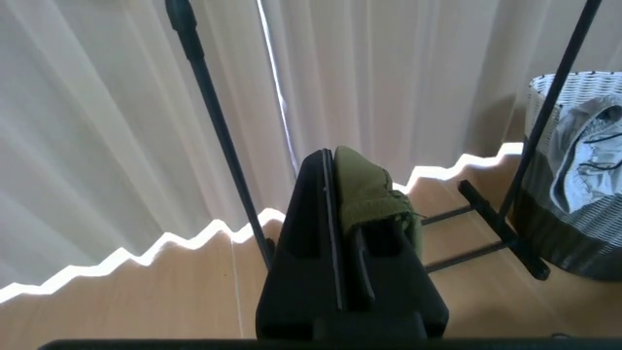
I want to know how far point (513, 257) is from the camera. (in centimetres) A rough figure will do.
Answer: Roughly 94 centimetres.
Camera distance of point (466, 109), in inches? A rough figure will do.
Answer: Roughly 40 inches.
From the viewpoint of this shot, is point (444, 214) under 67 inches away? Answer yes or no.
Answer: Yes.
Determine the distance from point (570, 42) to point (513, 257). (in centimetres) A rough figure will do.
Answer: Roughly 61 centimetres.
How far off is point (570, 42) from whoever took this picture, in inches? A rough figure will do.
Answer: Roughly 25 inches.
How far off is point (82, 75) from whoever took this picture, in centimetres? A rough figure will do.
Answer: Roughly 70 centimetres.
